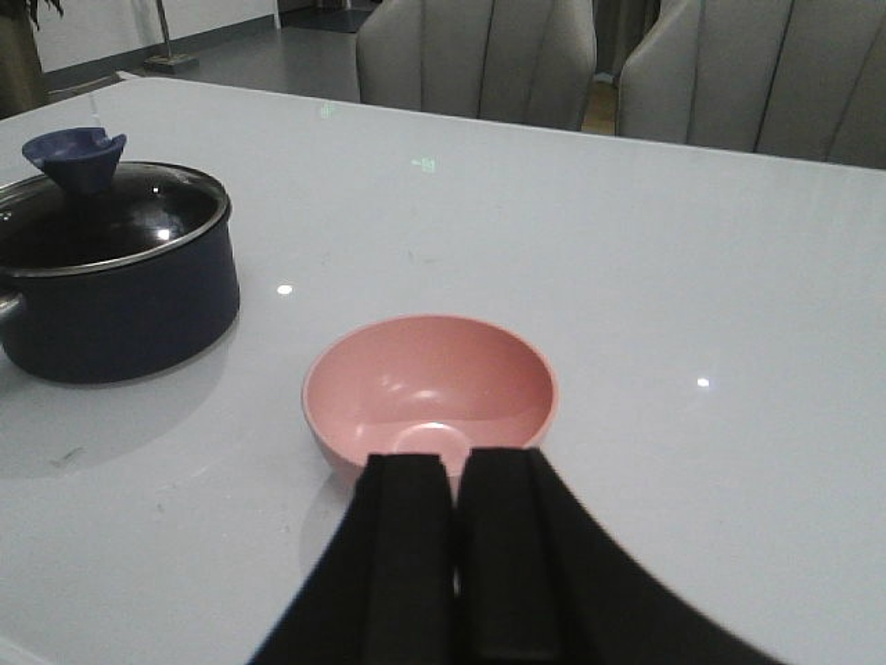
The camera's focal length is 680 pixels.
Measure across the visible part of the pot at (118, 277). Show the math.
True span ≈ 13.5 cm
Edge pixels: (107, 187), (126, 379)
Span in the image = sqrt((126 - 107)^2 + (379 - 187)^2) = 193 px
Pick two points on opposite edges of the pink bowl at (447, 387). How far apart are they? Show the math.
True span ≈ 13.3 cm
Edge pixels: (302, 398), (555, 401)
Span in the image = sqrt((555 - 302)^2 + (401 - 398)^2) = 253 px
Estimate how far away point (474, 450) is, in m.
0.12
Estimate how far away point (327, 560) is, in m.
0.09
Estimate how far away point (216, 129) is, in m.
0.89
